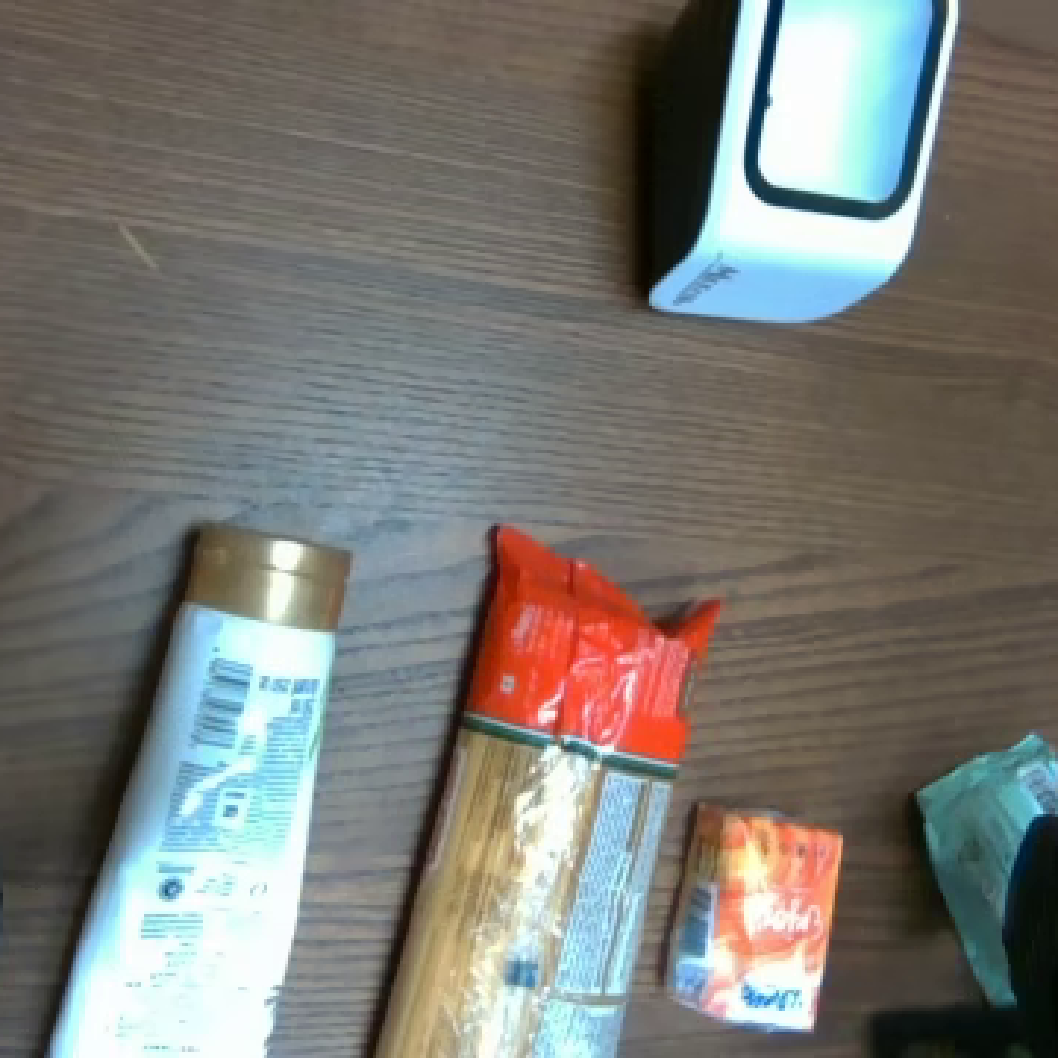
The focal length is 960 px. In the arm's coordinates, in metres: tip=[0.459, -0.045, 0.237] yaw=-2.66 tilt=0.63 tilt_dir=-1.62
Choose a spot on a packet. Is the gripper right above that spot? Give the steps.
Packet: pixel (750, 938)
Going straight down, the gripper lands at: (247, 695)
Offset right in the picture ~ 0.185 m
Offset up in the picture ~ -0.093 m
Picture right, in the arm's axes = (cos(yaw), sin(yaw)) = (cos(-2.66), sin(-2.66)) = (-0.886, -0.463)
Picture up, in the arm's axes = (-sin(yaw), cos(yaw)) = (0.463, -0.886)
Move = offset right * picture right + offset up * picture up = 0.185 * (-0.886, -0.463) + (-0.093) * (0.463, -0.886) = (-0.207, -0.003) m
New position = tip + move = (0.459, -0.045) + (-0.207, -0.003) = (0.252, -0.048) m
Length of the move = sqrt((-0.207)**2 + (-0.003)**2) = 0.207 m
Lined up (within 0.02 m)? 0.207 >= 0.02, so no
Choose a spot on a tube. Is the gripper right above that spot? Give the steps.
Tube: pixel (180, 956)
Going straight down, the gripper lands at: (247, 695)
Offset right in the picture ~ -0.016 m
Offset up in the picture ~ -0.078 m
Picture right, in the arm's axes = (cos(yaw), sin(yaw)) = (cos(-2.66), sin(-2.66)) = (-0.886, -0.463)
Picture up, in the arm's axes = (-sin(yaw), cos(yaw)) = (0.463, -0.886)
Move = offset right * picture right + offset up * picture up = -0.016 * (-0.886, -0.463) + (-0.078) * (0.463, -0.886) = (-0.022, 0.077) m
New position = tip + move = (0.459, -0.045) + (-0.022, 0.077) = (0.437, 0.032) m
Length of the move = sqrt((-0.022)**2 + 0.077**2) = 0.080 m
Lined up (within 0.02 m)? 0.080 >= 0.02, so no
